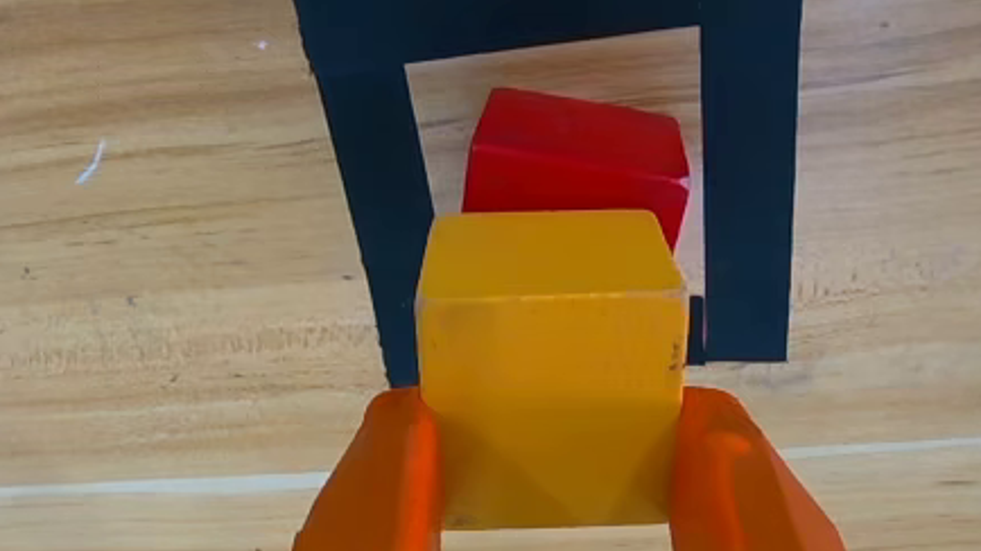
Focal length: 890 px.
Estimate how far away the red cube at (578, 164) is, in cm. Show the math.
Physical span: about 3.9 cm
Opposite edges: (471, 145), (687, 185)
Span in pixels = sqrt((687 - 471)^2 + (185 - 145)^2) = 220 px
Depth = focal length * physical span / span in pixels = 890 * 3.9 / 220 = 15.8 cm
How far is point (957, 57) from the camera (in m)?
0.178
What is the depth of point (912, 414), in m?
0.226
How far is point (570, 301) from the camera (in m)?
0.123
